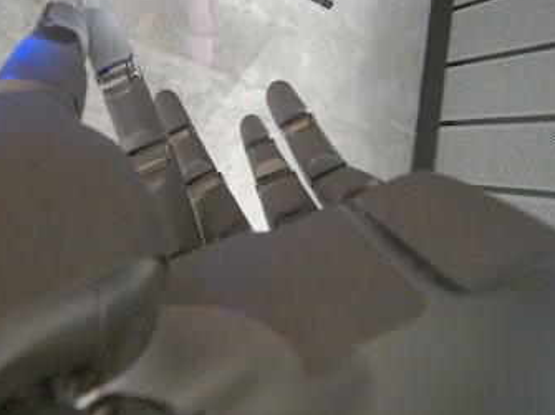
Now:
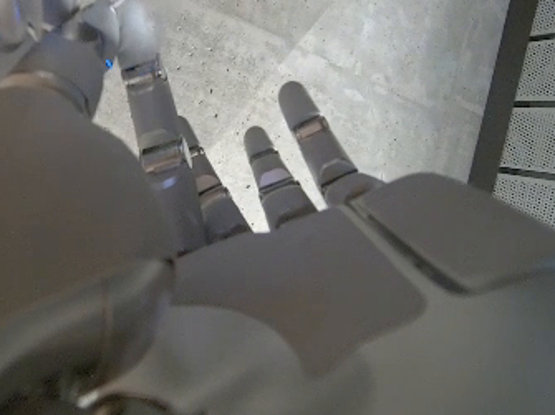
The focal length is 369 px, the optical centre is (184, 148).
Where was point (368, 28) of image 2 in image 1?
[305, 61]
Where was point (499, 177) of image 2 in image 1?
hidden
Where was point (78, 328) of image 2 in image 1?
on the gripper
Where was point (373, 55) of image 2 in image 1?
[312, 85]
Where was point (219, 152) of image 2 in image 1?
hidden
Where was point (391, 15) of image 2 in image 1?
[325, 48]
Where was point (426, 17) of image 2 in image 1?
[356, 49]
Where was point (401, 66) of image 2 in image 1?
[338, 95]
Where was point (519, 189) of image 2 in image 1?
hidden
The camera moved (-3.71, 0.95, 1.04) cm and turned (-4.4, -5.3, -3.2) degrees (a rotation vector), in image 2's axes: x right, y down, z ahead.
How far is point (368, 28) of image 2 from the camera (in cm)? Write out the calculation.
In image 1: (305, 61)
Lens distortion: small, but non-square pixels can throw off triangulation
Depth by eye ≈ 97.5 cm
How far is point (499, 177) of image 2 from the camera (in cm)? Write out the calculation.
In image 1: hidden, so can't triangulate
Depth by eye ≈ 118.7 cm
